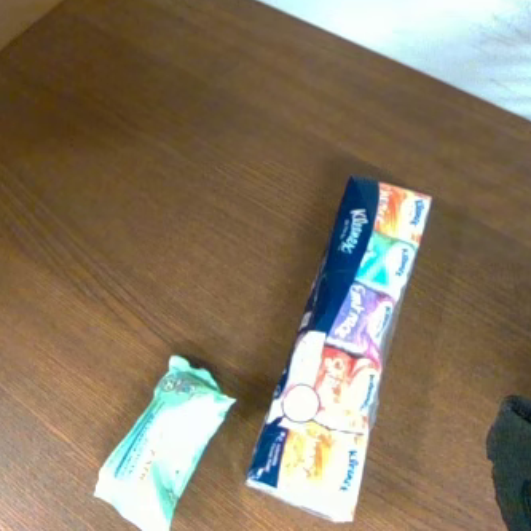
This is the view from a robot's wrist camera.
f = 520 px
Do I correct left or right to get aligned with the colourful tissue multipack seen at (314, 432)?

right

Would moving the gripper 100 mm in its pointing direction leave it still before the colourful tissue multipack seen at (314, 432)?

Yes

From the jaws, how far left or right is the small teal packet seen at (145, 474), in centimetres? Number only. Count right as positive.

-6.5

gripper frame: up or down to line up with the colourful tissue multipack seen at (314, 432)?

down

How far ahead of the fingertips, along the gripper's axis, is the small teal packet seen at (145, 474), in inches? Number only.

7.1

